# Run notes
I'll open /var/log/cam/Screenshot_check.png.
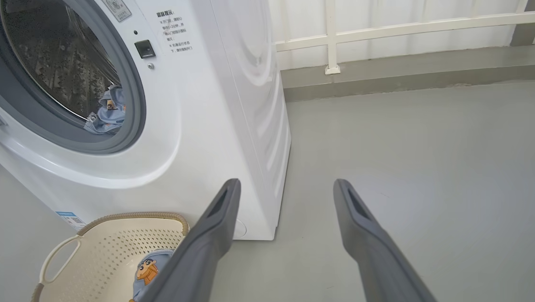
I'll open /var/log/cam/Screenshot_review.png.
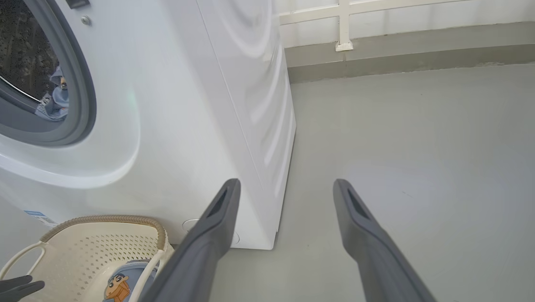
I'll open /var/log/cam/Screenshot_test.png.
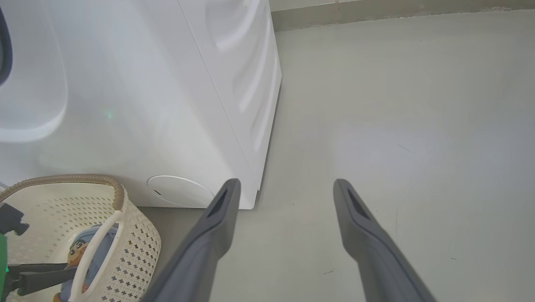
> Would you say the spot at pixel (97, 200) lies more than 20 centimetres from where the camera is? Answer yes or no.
yes
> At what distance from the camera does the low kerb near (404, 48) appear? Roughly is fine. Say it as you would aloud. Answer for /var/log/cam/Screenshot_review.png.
eighty-four centimetres
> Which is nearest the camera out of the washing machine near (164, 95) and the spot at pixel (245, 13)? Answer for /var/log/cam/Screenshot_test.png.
the washing machine near (164, 95)
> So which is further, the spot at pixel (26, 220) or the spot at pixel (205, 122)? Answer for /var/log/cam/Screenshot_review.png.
the spot at pixel (26, 220)
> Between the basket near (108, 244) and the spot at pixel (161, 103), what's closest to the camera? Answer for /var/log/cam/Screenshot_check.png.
the spot at pixel (161, 103)
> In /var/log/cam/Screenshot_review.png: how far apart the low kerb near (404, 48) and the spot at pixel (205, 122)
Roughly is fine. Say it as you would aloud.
ninety-one centimetres
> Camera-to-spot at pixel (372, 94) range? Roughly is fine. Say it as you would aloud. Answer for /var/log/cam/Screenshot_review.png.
seventy-nine centimetres
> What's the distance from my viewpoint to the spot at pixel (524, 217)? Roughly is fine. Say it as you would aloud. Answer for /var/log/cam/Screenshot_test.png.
thirty centimetres
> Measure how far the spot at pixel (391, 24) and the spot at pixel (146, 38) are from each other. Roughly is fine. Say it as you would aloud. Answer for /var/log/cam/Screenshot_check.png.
one hundred two centimetres
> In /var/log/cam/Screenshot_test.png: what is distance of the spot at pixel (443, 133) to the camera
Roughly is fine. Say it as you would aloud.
forty-two centimetres
